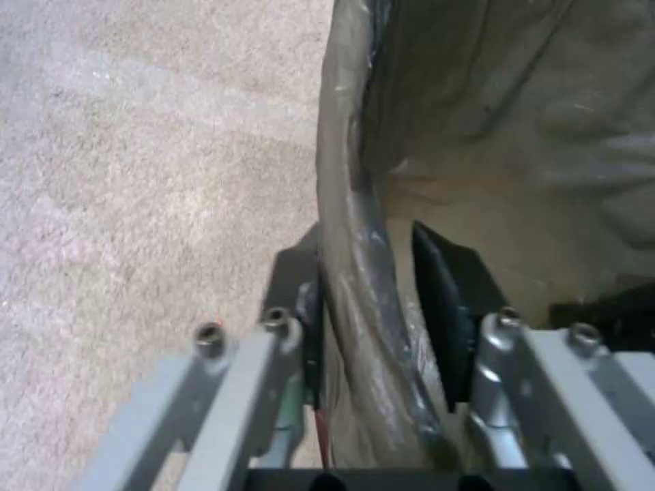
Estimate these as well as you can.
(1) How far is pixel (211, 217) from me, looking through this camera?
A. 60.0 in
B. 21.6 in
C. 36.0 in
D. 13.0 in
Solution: D.
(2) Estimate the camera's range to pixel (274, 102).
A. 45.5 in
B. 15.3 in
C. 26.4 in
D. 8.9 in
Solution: B.
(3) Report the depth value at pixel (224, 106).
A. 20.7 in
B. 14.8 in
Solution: B.
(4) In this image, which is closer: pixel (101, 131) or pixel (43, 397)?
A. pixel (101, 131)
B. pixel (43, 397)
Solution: B.
